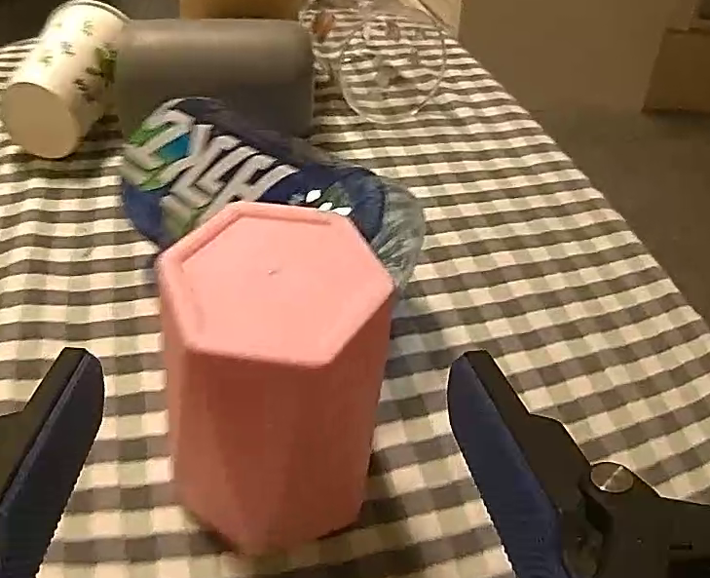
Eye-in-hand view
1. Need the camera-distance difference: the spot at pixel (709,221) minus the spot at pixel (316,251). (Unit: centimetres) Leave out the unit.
108.4
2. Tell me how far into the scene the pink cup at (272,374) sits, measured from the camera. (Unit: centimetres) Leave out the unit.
12.0
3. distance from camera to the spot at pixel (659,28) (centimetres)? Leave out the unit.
134.1
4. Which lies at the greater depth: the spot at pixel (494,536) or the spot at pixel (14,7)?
spot at pixel (14,7)
